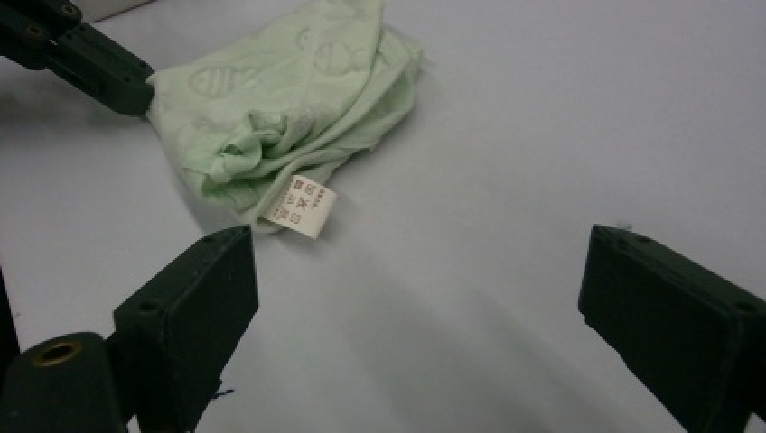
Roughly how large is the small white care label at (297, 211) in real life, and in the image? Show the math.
True size ≈ 2.2 cm
Endpoints: (289, 228), (312, 181)
Size in the image = √((312 − 289)² + (228 − 181)²) = 52 px
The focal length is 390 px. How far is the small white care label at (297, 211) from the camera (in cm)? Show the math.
Depth = focal length × true size / size in the image = 390 × 2.2 / 52 = 16.5 cm
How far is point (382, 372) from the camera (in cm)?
12.3
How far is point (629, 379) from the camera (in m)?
0.116
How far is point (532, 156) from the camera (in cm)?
17.2
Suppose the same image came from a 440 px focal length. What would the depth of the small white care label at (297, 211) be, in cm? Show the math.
Depth = focal length × true size / size in the image = 440 × 2.2 / 52 = 18.6 cm
